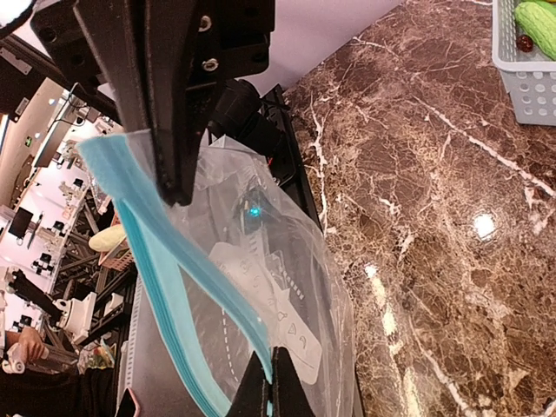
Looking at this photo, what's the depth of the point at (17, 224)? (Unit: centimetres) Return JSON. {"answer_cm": 239.3}
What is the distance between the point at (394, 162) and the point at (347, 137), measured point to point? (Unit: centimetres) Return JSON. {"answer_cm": 9.4}
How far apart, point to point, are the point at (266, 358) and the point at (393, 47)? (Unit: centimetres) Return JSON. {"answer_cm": 48.4}
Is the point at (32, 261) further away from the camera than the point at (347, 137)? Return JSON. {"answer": true}
